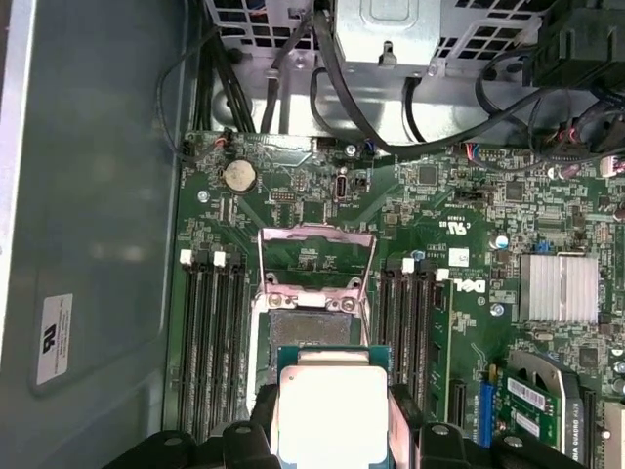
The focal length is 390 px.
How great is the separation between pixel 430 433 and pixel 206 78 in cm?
25.9

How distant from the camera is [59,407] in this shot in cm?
14.3

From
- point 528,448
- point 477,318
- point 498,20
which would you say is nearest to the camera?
point 528,448

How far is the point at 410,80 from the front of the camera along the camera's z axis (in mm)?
271

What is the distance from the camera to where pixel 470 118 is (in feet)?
0.89

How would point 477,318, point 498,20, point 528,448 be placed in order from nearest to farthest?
point 528,448 → point 498,20 → point 477,318

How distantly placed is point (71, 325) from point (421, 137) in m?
0.23

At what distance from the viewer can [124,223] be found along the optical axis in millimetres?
184

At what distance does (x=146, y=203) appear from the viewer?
0.688 ft

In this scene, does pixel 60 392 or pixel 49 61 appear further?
pixel 60 392

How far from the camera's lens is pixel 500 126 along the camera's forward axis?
0.27 meters

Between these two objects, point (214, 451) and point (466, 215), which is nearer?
point (214, 451)

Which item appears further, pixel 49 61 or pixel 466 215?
pixel 466 215

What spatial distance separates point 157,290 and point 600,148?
302 millimetres

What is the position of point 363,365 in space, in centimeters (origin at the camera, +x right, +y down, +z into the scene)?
(2.1, 5.0, 15.4)

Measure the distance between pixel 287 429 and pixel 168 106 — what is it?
0.630 feet

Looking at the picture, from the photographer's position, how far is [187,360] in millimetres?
243

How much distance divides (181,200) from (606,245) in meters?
0.28

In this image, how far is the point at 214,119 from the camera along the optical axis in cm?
27.3

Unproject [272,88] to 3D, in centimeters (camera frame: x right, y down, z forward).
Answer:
(-2.7, -10.7, 27.2)

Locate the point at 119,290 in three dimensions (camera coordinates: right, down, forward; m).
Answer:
(-0.092, 0.024, 0.184)

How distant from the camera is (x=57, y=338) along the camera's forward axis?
0.14 metres

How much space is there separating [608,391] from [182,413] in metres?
0.27
